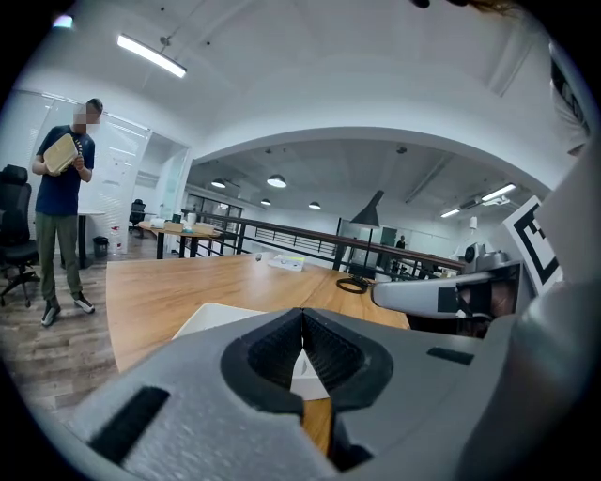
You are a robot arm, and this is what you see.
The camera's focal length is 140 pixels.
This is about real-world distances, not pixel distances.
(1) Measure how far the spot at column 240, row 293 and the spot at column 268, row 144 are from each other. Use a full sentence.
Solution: The spot at column 268, row 144 lies at a distance from the spot at column 240, row 293 of about 210.8 centimetres.
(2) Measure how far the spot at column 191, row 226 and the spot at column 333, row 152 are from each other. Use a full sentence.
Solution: The spot at column 333, row 152 lies at a distance from the spot at column 191, row 226 of about 409.8 centimetres.
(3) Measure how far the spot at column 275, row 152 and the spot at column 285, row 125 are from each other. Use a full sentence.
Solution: The spot at column 285, row 125 lies at a distance from the spot at column 275, row 152 of about 301.3 centimetres.
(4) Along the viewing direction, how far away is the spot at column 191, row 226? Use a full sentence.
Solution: In camera coordinates, the spot at column 191, row 226 has a depth of 126.4 centimetres.
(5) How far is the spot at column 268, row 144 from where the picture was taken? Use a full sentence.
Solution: The spot at column 268, row 144 has a depth from the camera of 181.0 centimetres.
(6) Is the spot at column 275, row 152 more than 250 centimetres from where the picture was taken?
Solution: yes
